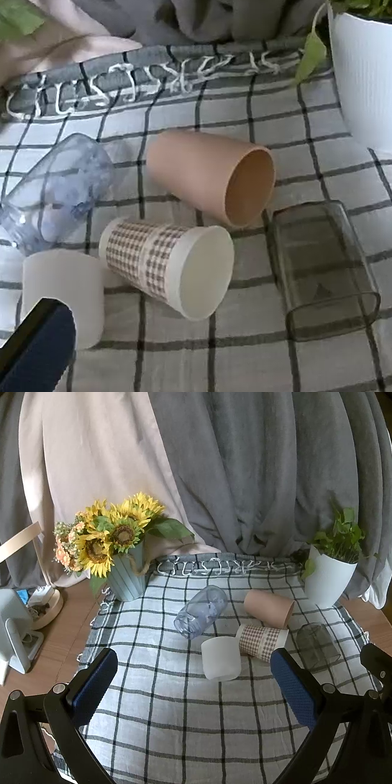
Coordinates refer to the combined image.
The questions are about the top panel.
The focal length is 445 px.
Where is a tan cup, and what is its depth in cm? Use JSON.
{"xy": [211, 177], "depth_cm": 35.7}
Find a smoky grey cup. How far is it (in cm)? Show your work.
Pixel: (323, 270)
Endpoints: (275, 281), (365, 259)
Size in the image = √((365 − 275)² + (281 − 259)²) = 93 px
True size ≈ 7.6 cm
Depth = focal length × true size ÷ size in the image = 445 × 7.6 ÷ 93 = 36.4 cm
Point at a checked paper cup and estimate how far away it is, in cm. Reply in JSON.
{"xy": [168, 261], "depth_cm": 29.7}
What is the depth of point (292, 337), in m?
0.312
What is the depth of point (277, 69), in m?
0.551
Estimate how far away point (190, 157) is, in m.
0.376
